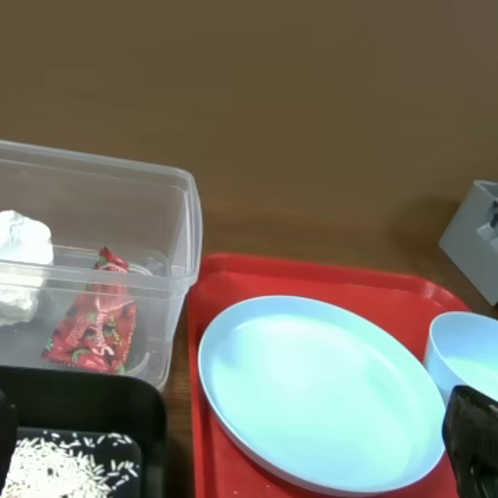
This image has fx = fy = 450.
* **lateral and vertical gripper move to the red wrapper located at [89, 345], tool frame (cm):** 10.1 left and 12.9 down
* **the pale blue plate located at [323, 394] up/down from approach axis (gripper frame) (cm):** 17.6 down
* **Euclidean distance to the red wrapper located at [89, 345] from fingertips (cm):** 24.8
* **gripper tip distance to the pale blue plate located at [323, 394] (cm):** 26.7
